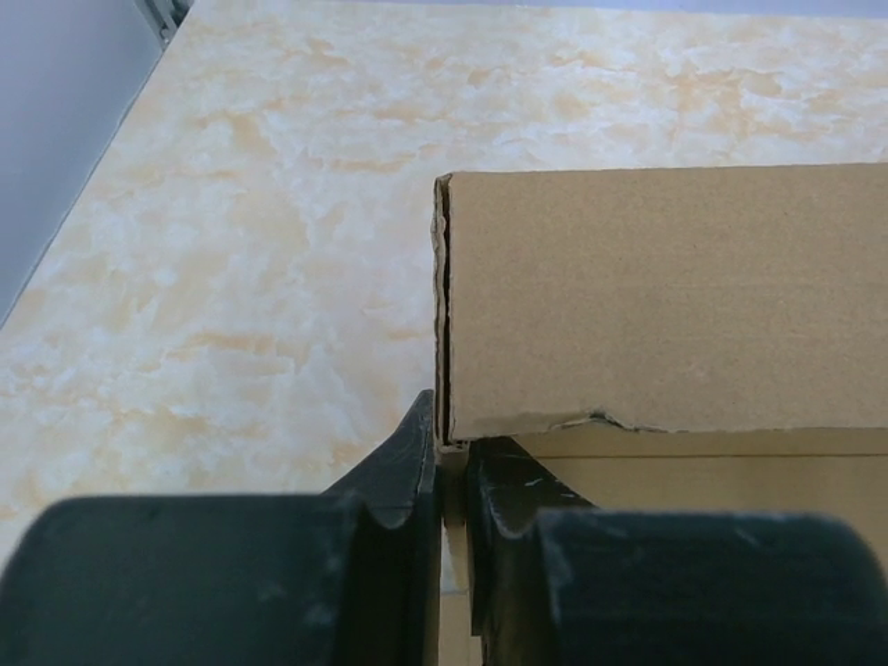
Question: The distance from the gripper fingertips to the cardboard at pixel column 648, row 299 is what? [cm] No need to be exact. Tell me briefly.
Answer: Roughly 7 cm.

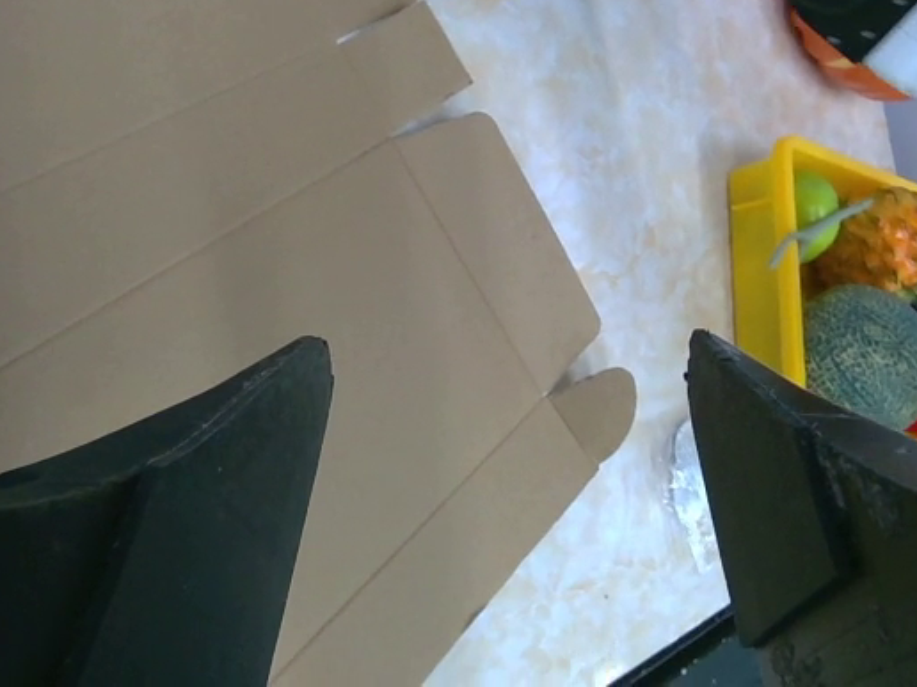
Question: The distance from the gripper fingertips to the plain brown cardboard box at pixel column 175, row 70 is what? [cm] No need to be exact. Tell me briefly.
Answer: Roughly 26 cm.

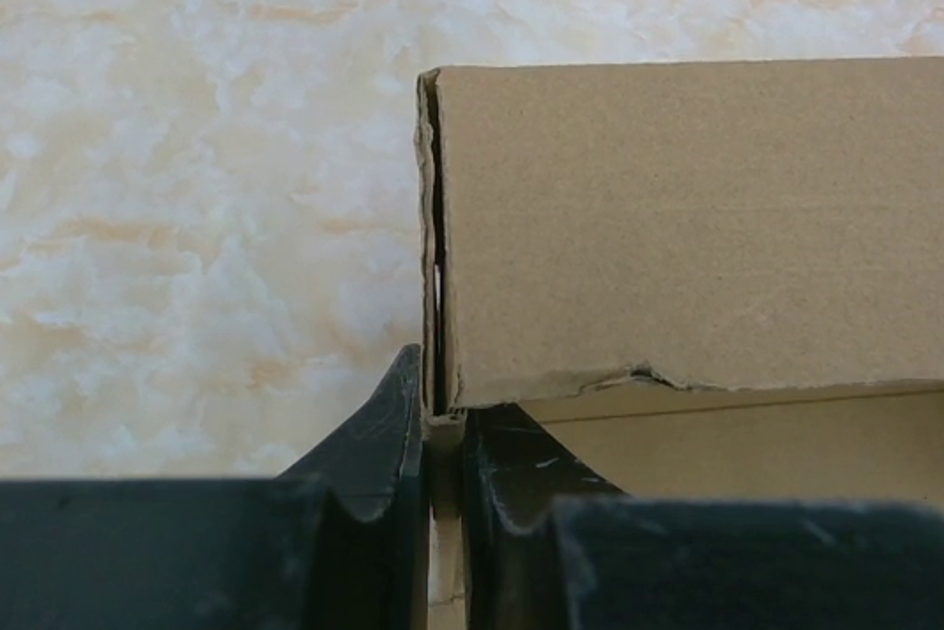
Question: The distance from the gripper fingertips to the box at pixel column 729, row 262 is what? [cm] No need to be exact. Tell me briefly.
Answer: Roughly 7 cm.

